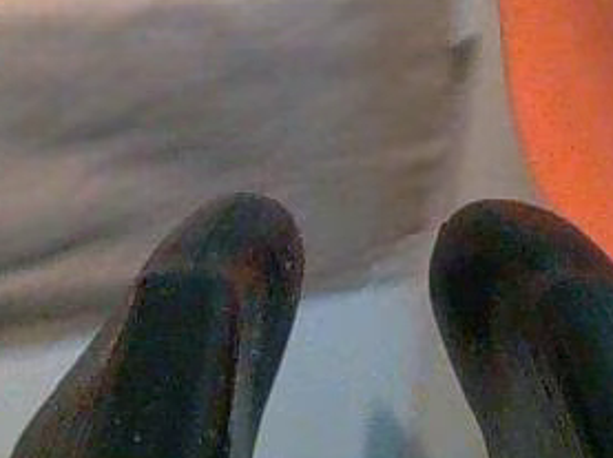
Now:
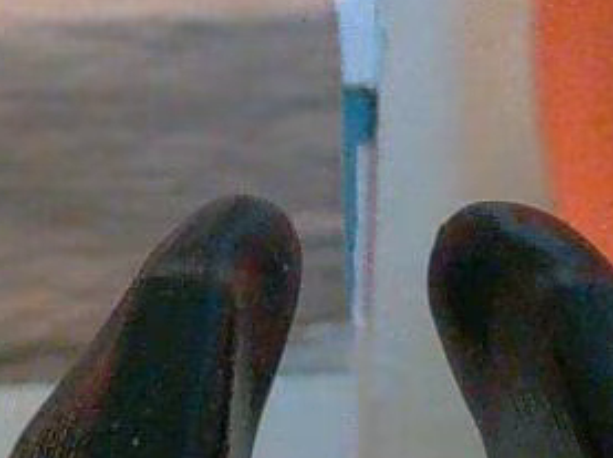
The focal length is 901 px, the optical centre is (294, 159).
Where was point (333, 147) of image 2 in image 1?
[448, 84]
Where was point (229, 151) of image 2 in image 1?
[377, 93]
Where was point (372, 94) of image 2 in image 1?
[474, 41]
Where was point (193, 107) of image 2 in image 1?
[358, 58]
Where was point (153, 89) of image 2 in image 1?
[332, 45]
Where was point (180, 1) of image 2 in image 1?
out of view
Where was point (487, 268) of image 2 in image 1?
on the gripper
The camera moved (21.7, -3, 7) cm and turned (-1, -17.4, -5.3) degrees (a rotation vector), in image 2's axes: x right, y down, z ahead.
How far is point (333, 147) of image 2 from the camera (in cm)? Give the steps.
Match in image 1: (448, 84)
Lens distortion: small
Without the rotation = (448, 84) rotated by (1, 17.4, 5.3) degrees = (763, 89)
Parallax in x = 763 - 333 = 430 px
Pixels from centre = 763 - 294 = 469 px
Depth = (focal length × move right - pixels from centre × move ahead) / parallax = (901 × 21.7 - 469 × 7) / 430 = (19551.7 - 3283) / 430 = 16268.7 / 430 = 37.8 cm
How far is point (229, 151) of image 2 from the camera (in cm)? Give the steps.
Match in image 1: (377, 93)
Lens distortion: small
Without the rotation = (377, 93) rotated by (1, 17.4, 5.3) degrees = (677, 93)
Parallax in x = 677 - 229 = 448 px
Pixels from centre = 677 - 294 = 383 px
Depth = (focal length × move right - pixels from centre × move ahead) / parallax = (901 × 21.7 - 383 × 7) / 448 = (19551.7 - 2681) / 448 = 16870.7 / 448 = 37.7 cm
